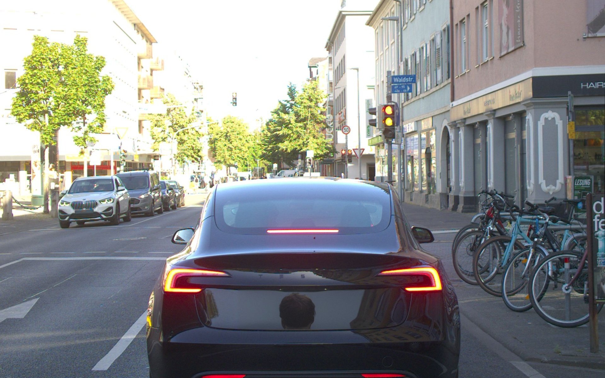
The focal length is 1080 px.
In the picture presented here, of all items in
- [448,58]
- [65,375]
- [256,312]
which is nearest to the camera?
[256,312]

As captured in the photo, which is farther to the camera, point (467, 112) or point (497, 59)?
point (467, 112)

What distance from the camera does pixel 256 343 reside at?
5.74 m

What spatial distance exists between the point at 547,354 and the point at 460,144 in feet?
101

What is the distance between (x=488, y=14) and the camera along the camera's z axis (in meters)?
35.0

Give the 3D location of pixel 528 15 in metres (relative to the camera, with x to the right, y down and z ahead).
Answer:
(6.07, -4.49, 28.77)

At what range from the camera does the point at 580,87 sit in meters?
26.8

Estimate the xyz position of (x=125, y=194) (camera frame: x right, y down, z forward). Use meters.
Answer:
(-5.48, 0.30, 33.73)

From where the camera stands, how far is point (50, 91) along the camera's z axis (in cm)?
4507

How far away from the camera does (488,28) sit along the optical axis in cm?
3501

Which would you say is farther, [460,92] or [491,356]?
[460,92]

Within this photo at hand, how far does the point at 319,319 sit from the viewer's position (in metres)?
5.71

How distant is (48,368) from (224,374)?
10.4 feet

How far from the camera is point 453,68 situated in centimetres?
4204

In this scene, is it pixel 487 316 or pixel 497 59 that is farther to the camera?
pixel 497 59

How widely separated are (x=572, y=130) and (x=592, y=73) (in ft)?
4.84

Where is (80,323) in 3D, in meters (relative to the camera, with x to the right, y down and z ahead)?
(-2.23, 1.40, 10.96)

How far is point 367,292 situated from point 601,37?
2269 cm

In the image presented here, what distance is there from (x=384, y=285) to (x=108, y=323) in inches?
217

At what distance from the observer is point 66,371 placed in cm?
823

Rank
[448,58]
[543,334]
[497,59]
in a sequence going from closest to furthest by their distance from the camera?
[543,334], [497,59], [448,58]

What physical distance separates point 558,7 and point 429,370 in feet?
74.8

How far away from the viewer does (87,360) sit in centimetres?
879
